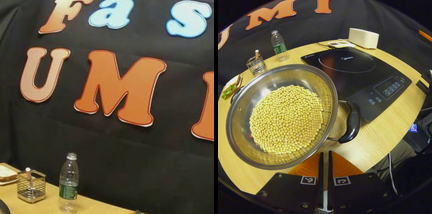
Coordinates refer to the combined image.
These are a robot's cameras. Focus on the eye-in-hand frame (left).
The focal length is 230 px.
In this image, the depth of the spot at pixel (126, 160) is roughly 79.7 cm.
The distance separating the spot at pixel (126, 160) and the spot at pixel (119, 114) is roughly 19.3 cm.
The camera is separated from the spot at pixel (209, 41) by 74.6 cm.
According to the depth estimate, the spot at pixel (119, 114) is 81.2 cm from the camera.
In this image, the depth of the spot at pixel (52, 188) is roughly 82.8 cm.
